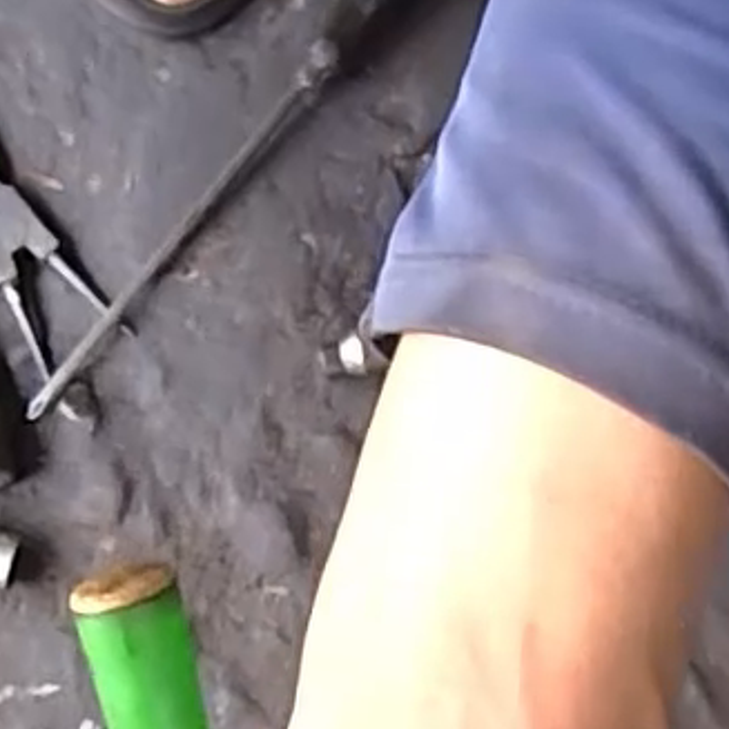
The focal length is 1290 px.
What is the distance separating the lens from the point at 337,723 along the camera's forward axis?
0.673 ft

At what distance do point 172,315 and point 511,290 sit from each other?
0.354 metres

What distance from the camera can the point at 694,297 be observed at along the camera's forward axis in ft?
0.716

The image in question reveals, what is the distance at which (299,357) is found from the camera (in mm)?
556

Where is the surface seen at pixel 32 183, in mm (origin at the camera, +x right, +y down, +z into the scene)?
(-150, -81, 571)

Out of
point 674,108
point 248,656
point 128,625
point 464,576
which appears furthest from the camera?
point 248,656

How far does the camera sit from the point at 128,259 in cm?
55.7

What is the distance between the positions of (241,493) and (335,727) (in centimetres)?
34.1

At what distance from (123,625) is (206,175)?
23.0cm

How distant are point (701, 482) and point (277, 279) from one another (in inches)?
14.25

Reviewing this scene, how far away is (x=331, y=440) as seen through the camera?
0.548 meters

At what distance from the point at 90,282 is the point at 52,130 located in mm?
79

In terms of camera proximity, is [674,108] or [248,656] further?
[248,656]

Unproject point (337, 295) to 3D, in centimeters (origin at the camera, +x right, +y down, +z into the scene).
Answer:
(-1.2, -3.0, 56.3)

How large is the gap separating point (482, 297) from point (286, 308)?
0.342 meters

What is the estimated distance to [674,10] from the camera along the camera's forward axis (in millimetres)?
237

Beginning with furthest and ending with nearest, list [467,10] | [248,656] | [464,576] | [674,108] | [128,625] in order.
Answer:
[467,10] → [248,656] → [128,625] → [674,108] → [464,576]

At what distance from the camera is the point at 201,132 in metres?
0.573

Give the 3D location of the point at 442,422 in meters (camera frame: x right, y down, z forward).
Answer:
(0.013, 0.010, 0.225)

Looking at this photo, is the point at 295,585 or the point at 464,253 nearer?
the point at 464,253

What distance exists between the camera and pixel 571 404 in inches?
8.39

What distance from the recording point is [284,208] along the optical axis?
56.7cm

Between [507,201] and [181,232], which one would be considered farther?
[181,232]
